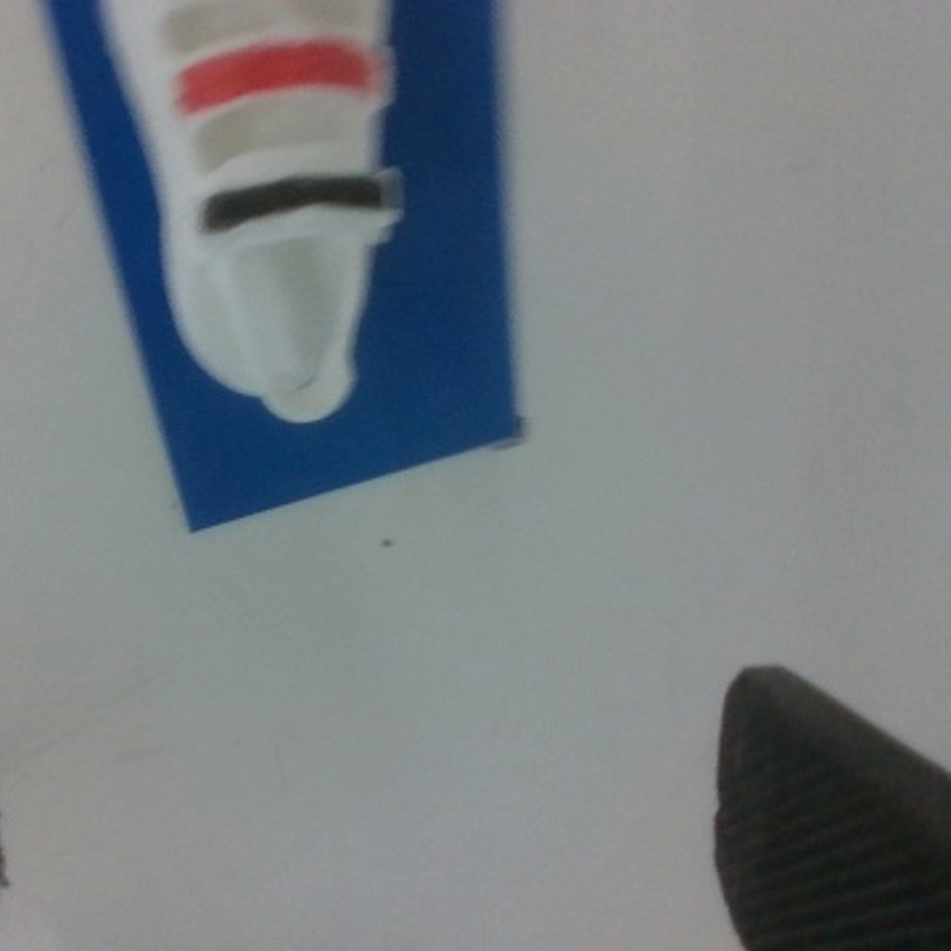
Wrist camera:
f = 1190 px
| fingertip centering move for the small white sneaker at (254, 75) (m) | 0.019 left, 0.057 up |
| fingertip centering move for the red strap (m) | 0.005 left, 0.059 up |
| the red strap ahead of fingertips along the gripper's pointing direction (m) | 0.152 |
